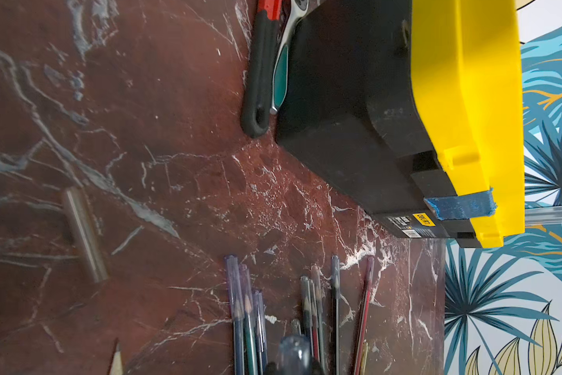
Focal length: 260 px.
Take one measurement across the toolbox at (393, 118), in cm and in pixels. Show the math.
Physical size: about 18.2 cm
Edge pixels: (278, 118), (521, 118)
Apparent size = 521 - 278 = 243 px
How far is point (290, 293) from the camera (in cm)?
25.8
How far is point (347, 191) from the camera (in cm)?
31.9
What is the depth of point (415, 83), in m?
0.152
